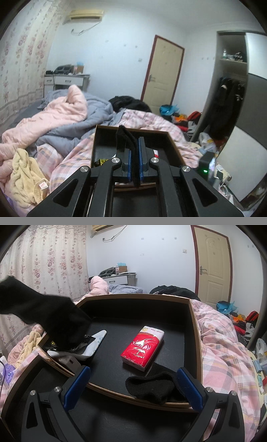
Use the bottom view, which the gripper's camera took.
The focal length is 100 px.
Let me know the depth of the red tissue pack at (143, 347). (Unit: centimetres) 19.9 cm.
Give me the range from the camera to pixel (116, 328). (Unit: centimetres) 28.7 cm.
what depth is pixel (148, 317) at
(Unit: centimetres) 28.0 cm.
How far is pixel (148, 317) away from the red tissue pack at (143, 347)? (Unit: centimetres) 11.4 cm.
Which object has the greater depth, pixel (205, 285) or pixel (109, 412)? Pixel (205, 285).
